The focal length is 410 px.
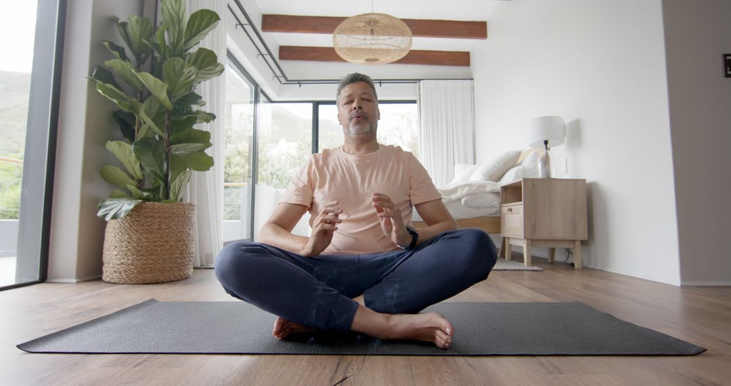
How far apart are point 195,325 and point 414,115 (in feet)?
18.6

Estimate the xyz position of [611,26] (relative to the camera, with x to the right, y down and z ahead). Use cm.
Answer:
(168, -113, 277)

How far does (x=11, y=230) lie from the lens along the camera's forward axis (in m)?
2.27

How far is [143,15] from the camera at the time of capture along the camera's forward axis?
2840mm

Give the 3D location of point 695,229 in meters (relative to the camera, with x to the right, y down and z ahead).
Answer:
(1.80, 0.20, 2.21)

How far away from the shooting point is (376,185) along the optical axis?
1345mm

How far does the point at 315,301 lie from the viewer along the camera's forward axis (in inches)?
39.3

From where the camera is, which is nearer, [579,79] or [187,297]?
[187,297]

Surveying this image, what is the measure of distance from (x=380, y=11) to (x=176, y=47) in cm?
328

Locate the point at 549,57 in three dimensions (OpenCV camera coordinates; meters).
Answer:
(1.67, -1.22, 3.69)

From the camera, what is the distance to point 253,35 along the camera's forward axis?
501cm

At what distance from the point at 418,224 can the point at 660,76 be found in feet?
6.45

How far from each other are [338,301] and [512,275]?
1.88 m

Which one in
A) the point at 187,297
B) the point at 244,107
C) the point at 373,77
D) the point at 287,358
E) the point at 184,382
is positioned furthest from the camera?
the point at 373,77

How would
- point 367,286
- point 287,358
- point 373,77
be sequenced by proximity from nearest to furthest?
point 287,358, point 367,286, point 373,77

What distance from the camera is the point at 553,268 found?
2941 mm

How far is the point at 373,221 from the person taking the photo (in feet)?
4.27

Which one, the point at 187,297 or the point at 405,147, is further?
the point at 405,147

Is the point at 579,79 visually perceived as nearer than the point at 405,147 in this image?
Yes

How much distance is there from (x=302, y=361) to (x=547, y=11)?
3932 mm

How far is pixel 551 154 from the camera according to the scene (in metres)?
3.64

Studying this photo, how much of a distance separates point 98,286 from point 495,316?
77.3 inches

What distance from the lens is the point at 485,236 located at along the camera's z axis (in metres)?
1.12
